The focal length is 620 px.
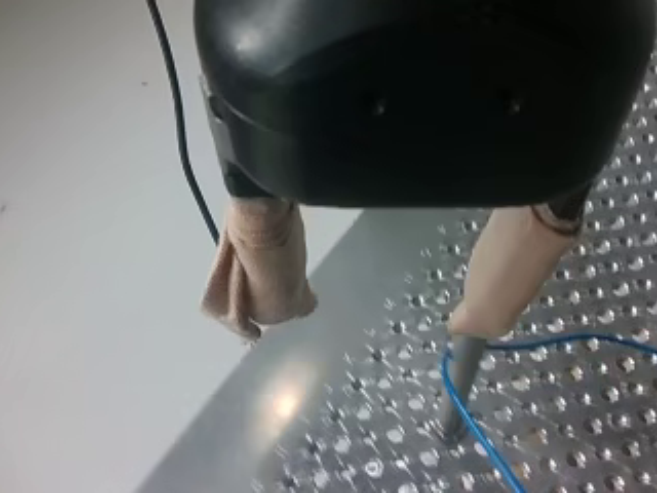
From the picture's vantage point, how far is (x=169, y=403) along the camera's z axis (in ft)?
3.386

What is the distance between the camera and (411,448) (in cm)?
31.0

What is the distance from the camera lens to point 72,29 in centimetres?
152.6

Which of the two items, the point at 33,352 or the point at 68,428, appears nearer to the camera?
the point at 68,428

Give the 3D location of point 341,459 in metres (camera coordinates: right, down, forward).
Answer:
(0.007, 0.107, 0.311)

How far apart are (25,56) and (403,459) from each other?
149.1 cm

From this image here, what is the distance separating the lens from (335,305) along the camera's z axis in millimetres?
355

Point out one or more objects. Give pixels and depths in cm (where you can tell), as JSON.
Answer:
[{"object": "blue cable", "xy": [569, 339]}, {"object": "thin metal post", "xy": [462, 378], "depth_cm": 24.4}]

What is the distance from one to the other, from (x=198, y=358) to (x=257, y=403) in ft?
2.498

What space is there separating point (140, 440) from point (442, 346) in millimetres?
810

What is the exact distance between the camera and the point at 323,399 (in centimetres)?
32.7

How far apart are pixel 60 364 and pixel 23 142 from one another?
20.57 inches

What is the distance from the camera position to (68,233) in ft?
3.983

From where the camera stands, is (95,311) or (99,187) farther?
(99,187)

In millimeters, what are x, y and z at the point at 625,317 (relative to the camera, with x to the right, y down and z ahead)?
(162, 39, 335)

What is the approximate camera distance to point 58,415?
1.045 metres

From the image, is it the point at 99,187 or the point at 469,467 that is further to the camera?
the point at 99,187

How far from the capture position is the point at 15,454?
1.020 meters
